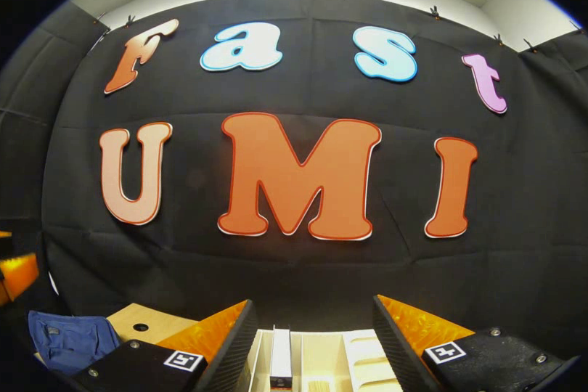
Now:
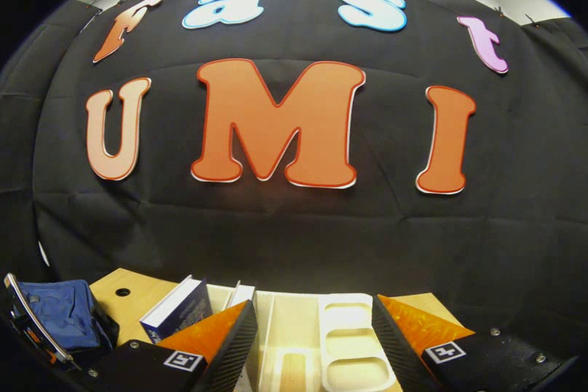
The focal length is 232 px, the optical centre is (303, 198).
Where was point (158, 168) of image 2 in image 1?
[182, 218]
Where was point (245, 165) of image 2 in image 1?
[270, 220]
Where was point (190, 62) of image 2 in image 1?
[212, 111]
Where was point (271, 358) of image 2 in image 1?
[297, 386]
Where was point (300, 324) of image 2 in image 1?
[326, 356]
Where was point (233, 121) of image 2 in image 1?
[259, 179]
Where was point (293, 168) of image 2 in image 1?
[316, 223]
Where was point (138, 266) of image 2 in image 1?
[157, 306]
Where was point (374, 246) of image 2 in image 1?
[387, 287]
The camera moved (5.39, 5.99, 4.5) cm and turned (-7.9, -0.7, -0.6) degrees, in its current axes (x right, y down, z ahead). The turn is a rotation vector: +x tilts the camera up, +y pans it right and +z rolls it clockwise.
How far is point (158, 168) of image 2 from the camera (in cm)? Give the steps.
Same point in image 1: (182, 218)
Lens distortion: too large to triangulate
Depth by eye ≈ 46.0 cm
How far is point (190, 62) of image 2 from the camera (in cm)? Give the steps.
Same point in image 1: (212, 111)
Lens distortion: too large to triangulate
Depth by eye ≈ 40.2 cm
